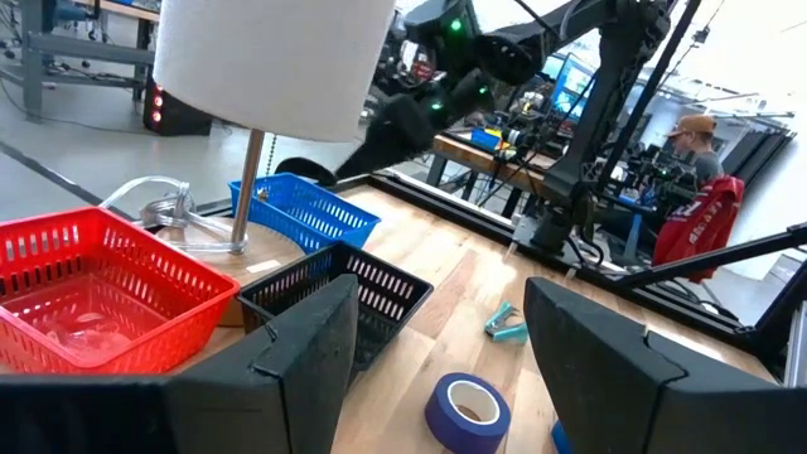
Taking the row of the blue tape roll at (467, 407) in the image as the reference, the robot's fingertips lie above it.
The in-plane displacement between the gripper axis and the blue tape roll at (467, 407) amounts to 1.5 in to the right and 7.6 in down.
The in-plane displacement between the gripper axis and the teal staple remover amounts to 3.9 in to the right and 8.5 in down.
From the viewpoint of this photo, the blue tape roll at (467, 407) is 13.0 in away.
